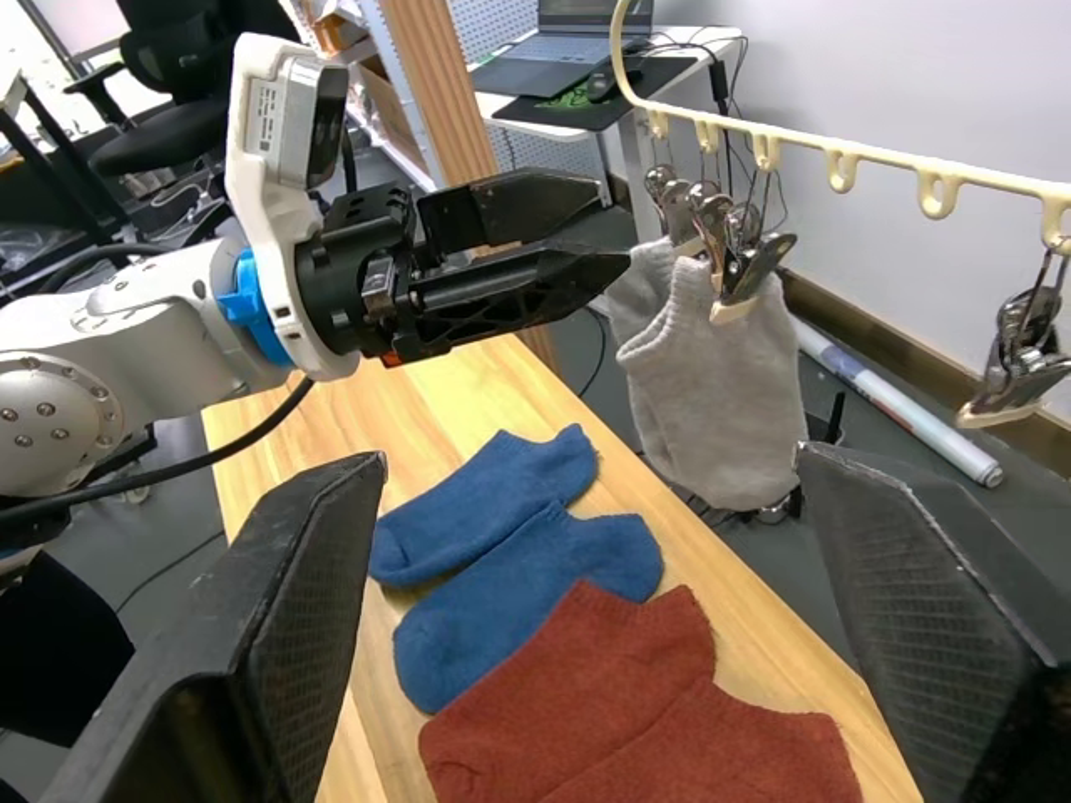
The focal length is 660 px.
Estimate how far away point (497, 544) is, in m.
0.44
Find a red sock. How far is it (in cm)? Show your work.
Pixel: (611, 659)
Opposite edges: (526, 644), (609, 755)
Apparent span = sqrt((609 - 526)^2 + (755 - 644)^2) = 139 px
True span ≈ 7.3 cm
Depth = focal length * true span / apparent span = 660 * 7.3 / 139 = 34.7 cm
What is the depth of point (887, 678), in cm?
7.8
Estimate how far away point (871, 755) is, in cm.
29.8
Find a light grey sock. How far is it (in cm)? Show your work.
Pixel: (720, 385)
Opposite edges: (638, 391), (798, 375)
Apparent span = sqrt((798 - 638)^2 + (391 - 375)^2) = 161 px
True span ≈ 8.7 cm
Depth = focal length * true span / apparent span = 660 * 8.7 / 161 = 35.7 cm
